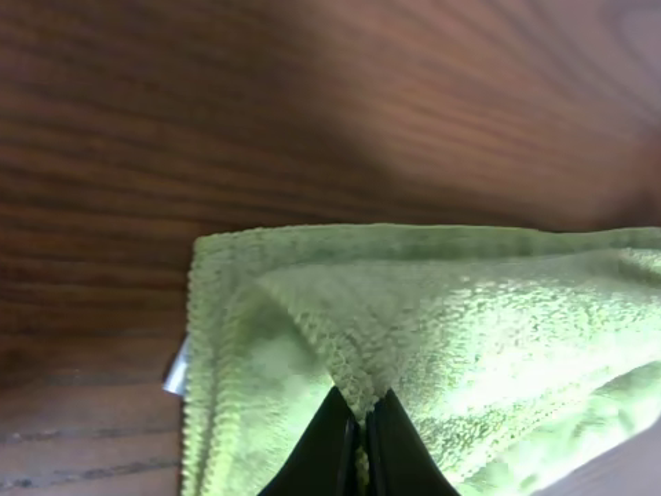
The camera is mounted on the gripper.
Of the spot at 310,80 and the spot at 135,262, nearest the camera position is the spot at 135,262.
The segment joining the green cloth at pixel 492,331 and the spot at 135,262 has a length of 10 cm.
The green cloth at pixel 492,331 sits 13 cm from the camera.
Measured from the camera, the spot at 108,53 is 11 cm away.
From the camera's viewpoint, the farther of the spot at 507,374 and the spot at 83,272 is the spot at 507,374.
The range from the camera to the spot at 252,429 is 12 cm.
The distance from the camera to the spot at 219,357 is 12 cm.
